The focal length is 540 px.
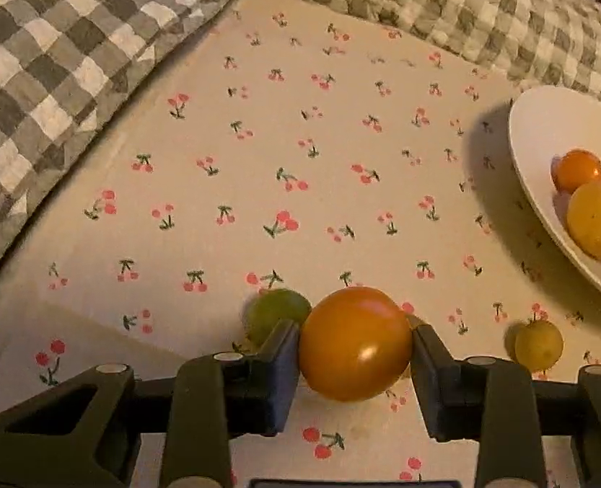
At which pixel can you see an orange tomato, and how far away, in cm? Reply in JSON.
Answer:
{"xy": [356, 342], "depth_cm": 14.0}

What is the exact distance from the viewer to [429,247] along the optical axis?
28.5 centimetres

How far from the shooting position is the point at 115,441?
8.0 centimetres

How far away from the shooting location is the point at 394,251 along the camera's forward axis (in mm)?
276

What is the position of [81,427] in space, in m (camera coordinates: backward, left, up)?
(-0.076, 0.035, -0.029)

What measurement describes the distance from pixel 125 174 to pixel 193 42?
11.6 centimetres

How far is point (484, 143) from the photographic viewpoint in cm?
35.6

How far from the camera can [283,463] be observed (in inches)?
7.77

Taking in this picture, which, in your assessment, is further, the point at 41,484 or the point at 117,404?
the point at 117,404

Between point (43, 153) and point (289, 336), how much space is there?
14.0 cm

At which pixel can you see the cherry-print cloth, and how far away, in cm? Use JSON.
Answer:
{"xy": [297, 150], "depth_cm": 29.5}

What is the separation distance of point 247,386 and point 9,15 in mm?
206

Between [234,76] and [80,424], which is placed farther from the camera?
[234,76]

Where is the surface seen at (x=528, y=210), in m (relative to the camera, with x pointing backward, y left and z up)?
(-0.330, -0.149, 0.021)

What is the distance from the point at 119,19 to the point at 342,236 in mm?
159

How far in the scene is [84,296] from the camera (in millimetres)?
209

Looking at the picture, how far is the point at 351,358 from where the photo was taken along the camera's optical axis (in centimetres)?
14.0

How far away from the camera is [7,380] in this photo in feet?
0.587
